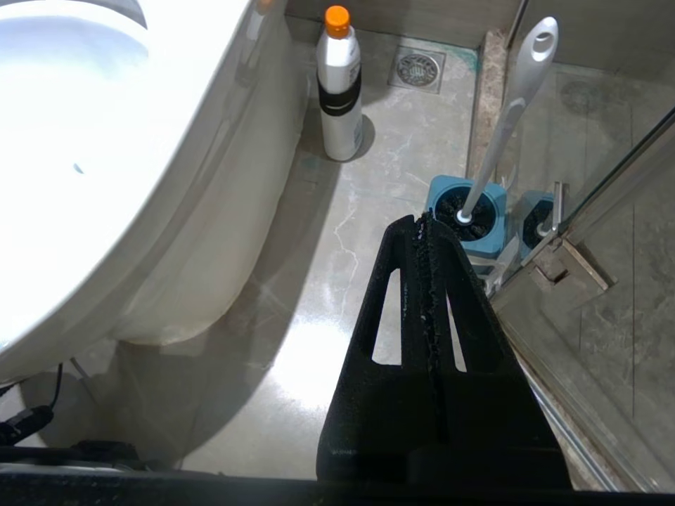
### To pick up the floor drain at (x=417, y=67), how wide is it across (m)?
0.097

